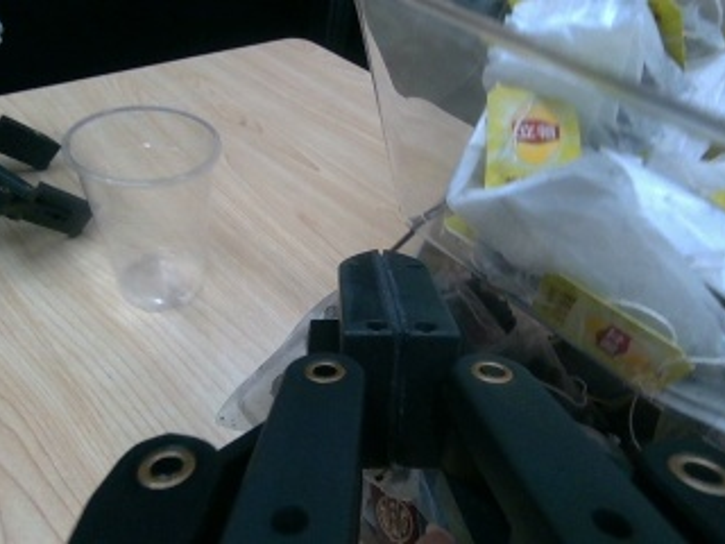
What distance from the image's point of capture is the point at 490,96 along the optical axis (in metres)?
0.12

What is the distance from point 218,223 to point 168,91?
202 mm

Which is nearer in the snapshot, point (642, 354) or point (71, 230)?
point (642, 354)

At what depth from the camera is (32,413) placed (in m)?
0.21

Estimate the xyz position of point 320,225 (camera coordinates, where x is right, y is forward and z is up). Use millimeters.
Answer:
(-31, 351, 33)

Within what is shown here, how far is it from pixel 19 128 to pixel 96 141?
124 mm

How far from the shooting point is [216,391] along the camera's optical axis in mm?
241

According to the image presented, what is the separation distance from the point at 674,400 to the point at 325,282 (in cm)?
22.0

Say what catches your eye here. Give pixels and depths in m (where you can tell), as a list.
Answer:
- cup [143,198]: 0.211 m
- clear box [418,114]

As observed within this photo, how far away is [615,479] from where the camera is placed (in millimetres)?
54

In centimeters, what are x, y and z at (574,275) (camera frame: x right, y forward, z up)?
(4.4, 10.5, -0.1)

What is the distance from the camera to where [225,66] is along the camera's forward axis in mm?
513

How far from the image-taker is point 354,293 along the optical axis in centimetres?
9.7

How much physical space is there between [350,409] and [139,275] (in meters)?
0.22

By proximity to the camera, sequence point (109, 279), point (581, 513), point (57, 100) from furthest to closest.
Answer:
1. point (57, 100)
2. point (109, 279)
3. point (581, 513)

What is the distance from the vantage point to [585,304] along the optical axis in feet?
0.36

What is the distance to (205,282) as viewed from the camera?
0.955ft

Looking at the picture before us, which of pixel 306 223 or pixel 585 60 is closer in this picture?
pixel 585 60
